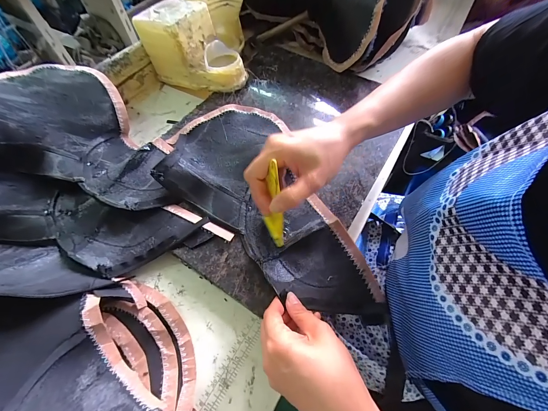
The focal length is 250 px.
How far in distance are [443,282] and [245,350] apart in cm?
22.9

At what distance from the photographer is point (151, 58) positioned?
0.52 m

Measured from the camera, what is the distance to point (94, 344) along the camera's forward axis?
27.5 cm

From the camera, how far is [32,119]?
38.5cm

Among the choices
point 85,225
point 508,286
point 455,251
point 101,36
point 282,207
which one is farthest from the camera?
point 101,36

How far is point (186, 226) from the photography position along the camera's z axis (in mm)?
351

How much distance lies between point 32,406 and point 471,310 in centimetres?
38.6

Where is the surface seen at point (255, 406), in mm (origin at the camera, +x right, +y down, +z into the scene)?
(-20, 222, 276)

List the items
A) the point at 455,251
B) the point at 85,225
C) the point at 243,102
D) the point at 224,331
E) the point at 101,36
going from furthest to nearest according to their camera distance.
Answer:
the point at 101,36 > the point at 243,102 > the point at 85,225 > the point at 224,331 > the point at 455,251

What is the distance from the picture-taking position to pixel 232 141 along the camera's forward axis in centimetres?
43.1

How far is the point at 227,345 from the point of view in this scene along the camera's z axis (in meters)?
0.31

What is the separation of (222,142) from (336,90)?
252mm

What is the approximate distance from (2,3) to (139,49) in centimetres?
120.0

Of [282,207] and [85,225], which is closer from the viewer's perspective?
[282,207]

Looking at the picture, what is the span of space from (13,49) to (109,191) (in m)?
1.54

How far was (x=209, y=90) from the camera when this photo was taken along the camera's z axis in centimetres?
49.9

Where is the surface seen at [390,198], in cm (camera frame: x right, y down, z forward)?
(23.6, -1.4, 50.9)

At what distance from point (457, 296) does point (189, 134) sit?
0.43 metres

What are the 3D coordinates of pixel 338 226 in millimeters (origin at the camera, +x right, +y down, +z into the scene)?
(88, 29, 341)

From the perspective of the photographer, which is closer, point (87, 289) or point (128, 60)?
point (87, 289)

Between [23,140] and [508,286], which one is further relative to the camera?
[23,140]

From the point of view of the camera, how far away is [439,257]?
0.22m

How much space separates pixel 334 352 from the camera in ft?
0.73
